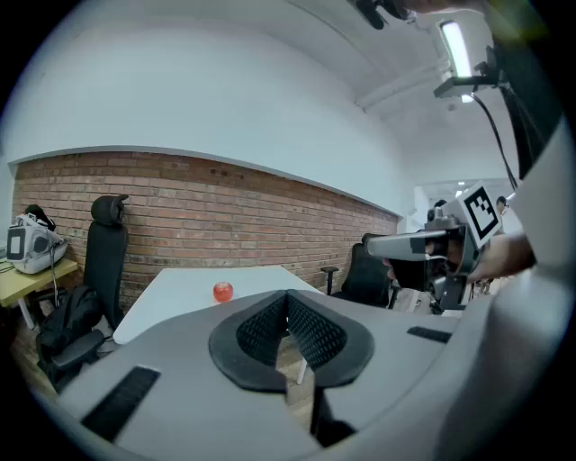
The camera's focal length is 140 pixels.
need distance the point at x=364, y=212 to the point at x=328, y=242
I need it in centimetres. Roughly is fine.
77 cm
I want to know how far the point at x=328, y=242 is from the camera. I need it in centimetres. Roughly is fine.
126 cm
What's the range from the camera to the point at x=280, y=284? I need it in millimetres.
680 mm
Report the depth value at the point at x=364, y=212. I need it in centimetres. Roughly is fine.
160 cm
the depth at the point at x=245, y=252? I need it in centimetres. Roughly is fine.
86 cm
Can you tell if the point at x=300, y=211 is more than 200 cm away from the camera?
no
